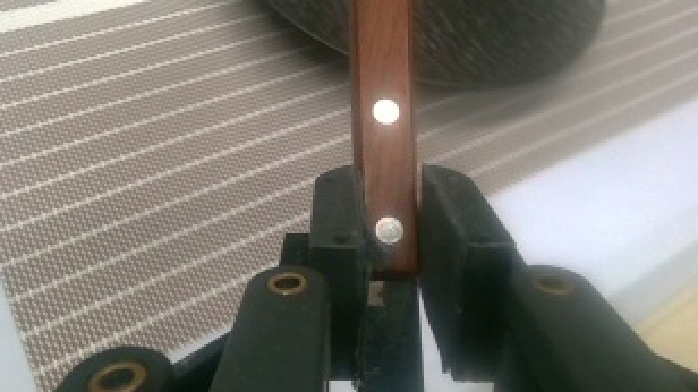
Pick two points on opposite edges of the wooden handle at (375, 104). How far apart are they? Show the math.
True size ≈ 1.2 cm
Edges: (352, 105), (411, 103)
Size in pixels = sqrt((411 - 352)^2 + (105 - 103)^2) = 59 px
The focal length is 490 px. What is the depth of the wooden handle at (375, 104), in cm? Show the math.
Depth = focal length * true size / size in pixels = 490 * 1.2 / 59 = 10.0 cm
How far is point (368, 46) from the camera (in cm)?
10.7
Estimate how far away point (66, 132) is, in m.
0.19
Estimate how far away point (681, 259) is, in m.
0.22
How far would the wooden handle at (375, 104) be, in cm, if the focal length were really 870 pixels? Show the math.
Depth = focal length * true size / size in pixels = 870 * 1.2 / 59 = 17.7 cm
